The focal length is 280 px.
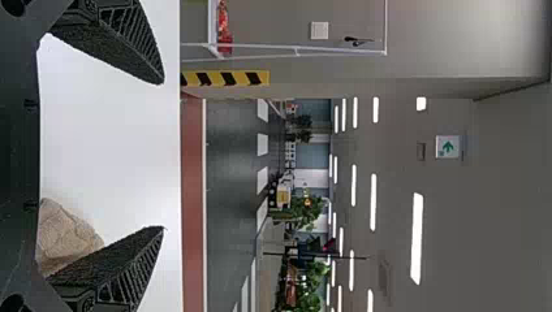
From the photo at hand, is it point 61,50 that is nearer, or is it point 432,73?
point 61,50

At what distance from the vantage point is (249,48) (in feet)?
6.576

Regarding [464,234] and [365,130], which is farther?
[365,130]

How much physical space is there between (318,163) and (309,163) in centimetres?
41.6

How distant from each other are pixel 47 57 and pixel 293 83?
6.201 feet

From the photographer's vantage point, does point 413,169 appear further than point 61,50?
Yes

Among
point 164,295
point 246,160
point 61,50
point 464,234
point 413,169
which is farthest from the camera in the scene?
point 246,160

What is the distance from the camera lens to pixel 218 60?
204.1 cm

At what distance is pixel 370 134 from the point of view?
6779 mm

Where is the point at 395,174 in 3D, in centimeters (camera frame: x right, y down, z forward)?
(206.9, 34.9, 489.2)

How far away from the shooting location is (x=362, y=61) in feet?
6.472

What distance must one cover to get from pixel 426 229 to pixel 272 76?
2956mm

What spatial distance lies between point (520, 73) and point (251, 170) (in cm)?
481.6

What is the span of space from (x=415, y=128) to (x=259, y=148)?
3.935 m

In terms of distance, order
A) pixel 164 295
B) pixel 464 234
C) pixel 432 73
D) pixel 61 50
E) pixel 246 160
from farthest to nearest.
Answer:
pixel 246 160
pixel 464 234
pixel 432 73
pixel 164 295
pixel 61 50

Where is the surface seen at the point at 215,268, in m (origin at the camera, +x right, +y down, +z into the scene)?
(-0.761, 1.429, 3.528)

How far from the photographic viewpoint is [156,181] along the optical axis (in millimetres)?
507

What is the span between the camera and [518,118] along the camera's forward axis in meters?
2.114

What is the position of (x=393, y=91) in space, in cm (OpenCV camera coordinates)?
(100.6, -54.1, 240.2)

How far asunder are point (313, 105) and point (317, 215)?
563.1 cm

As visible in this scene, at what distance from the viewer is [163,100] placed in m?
0.528

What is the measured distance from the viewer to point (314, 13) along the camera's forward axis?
78.98 inches

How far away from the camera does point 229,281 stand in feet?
14.056
